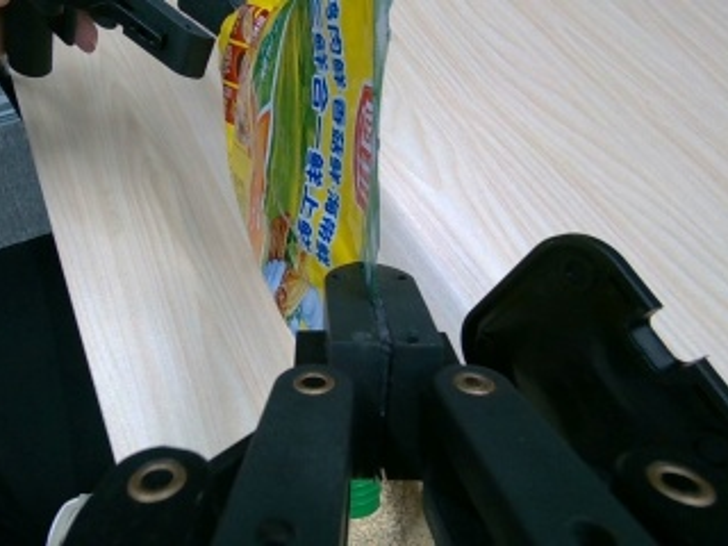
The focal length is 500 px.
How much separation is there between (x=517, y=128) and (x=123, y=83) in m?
0.291

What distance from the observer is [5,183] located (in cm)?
100.0

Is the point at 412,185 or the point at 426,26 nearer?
the point at 412,185

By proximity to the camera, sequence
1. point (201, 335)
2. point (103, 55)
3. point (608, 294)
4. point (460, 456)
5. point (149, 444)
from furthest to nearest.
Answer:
point (103, 55), point (201, 335), point (149, 444), point (608, 294), point (460, 456)

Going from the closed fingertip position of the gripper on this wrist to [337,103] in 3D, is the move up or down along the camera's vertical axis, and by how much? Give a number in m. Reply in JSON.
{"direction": "up", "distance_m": 0.042}

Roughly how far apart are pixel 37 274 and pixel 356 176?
1.208 ft

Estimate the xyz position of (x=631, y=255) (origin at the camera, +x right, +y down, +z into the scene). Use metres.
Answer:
(0.166, -0.011, 0.322)

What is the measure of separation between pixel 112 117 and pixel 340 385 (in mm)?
343

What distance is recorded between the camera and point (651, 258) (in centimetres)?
32.3

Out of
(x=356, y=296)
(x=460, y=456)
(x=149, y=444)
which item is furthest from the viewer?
(x=149, y=444)

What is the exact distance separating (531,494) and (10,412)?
0.376 meters

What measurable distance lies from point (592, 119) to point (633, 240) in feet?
0.336

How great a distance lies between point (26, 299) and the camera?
0.354m

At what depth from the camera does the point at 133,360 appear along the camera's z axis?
0.261m

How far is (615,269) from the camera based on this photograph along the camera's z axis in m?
0.125

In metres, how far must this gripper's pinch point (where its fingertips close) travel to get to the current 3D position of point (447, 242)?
0.210

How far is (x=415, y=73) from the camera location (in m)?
0.381

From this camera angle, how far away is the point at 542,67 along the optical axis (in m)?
0.396

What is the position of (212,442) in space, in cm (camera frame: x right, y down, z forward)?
(-7.7, 8.7, 24.6)

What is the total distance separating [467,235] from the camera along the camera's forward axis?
31.8cm

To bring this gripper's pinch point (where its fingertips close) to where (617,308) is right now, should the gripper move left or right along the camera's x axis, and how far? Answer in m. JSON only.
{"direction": "right", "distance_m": 0.063}

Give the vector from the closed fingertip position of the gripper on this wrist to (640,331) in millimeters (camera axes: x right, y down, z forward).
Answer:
(67, 8, 11)

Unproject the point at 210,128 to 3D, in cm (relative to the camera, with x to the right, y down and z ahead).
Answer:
(-10.9, -10.2, 34.1)

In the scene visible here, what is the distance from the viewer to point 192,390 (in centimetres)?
25.7

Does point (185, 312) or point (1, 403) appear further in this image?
point (1, 403)

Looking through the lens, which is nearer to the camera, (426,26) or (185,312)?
(185,312)

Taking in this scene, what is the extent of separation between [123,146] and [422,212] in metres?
0.208
